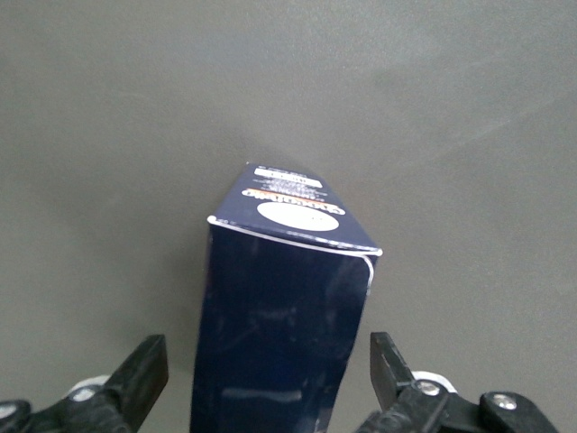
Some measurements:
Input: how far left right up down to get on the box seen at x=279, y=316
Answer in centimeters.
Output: 0.9 centimeters to the right, 4.1 centimeters up
